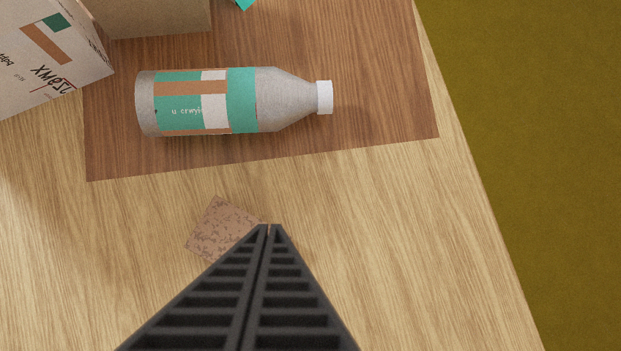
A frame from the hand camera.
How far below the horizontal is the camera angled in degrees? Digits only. 78
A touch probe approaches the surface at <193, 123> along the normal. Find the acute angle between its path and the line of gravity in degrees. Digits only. 58
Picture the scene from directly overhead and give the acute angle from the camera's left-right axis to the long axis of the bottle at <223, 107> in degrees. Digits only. 3
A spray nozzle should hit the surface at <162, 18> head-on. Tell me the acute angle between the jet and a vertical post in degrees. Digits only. 90
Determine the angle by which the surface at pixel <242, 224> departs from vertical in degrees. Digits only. 90
